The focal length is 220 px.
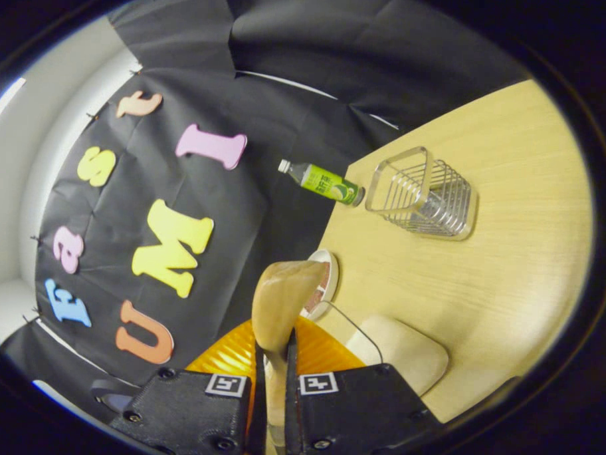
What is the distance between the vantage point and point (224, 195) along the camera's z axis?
0.739 metres

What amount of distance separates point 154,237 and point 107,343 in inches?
26.20

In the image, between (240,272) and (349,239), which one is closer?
(349,239)

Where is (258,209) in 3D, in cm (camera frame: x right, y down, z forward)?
(-16.1, -7.3, 75.6)

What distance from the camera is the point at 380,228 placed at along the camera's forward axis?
429 mm

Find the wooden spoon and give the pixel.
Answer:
(282,306)

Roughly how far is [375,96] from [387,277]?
0.760 metres

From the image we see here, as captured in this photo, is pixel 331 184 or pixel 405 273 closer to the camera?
pixel 405 273

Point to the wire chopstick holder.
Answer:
[421, 193]

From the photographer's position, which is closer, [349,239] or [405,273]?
[405,273]

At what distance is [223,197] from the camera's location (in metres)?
0.740

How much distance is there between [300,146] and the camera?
31.09 inches

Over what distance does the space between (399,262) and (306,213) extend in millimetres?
518

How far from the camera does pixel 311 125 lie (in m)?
0.786

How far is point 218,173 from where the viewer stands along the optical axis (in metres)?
0.737

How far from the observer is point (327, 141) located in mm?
799

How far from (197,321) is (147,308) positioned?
0.731ft

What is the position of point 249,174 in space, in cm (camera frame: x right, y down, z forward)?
(-19.5, -22.6, 75.8)

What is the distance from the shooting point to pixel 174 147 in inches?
28.01
